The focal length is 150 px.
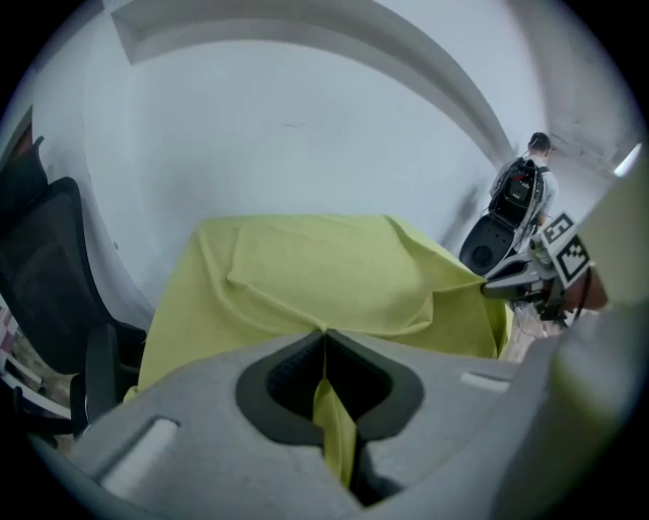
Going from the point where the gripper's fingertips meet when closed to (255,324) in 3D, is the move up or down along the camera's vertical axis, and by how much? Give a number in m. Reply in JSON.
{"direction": "down", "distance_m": 0.039}

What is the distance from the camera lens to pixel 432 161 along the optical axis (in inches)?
24.13

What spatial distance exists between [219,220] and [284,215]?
20.7 cm

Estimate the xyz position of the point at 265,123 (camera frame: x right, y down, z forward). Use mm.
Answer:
(-182, -416, 367)

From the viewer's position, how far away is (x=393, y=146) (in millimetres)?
526

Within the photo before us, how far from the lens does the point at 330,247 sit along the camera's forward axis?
0.373 meters

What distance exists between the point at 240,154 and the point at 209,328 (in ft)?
1.636

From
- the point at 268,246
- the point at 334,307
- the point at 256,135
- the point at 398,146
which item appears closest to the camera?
the point at 334,307

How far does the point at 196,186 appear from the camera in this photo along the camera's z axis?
0.403m

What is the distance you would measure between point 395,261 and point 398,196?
479 millimetres

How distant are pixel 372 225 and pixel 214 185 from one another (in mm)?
570

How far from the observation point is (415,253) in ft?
1.366

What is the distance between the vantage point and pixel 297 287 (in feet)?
0.846

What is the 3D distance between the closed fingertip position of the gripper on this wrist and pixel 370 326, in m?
0.135

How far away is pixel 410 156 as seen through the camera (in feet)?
1.871

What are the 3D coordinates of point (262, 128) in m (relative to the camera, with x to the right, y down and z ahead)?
(-0.193, -0.403, 0.375)

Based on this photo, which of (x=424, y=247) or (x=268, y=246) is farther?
(x=424, y=247)

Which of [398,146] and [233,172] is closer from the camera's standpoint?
[233,172]

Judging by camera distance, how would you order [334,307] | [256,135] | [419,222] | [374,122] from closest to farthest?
[334,307], [256,135], [374,122], [419,222]

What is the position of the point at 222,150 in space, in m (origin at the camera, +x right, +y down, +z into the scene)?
(-0.320, -0.337, 0.373)

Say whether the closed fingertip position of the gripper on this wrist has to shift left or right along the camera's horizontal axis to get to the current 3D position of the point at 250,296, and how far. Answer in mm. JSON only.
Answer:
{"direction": "left", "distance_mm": 124}

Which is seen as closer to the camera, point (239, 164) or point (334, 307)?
point (334, 307)

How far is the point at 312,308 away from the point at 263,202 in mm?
450

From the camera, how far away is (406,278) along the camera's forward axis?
1.049 ft

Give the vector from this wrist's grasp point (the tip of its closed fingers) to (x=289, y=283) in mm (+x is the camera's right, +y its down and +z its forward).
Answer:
(-68, -7, 152)

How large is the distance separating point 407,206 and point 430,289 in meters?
0.595

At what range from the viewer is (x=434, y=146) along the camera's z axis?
0.560 meters
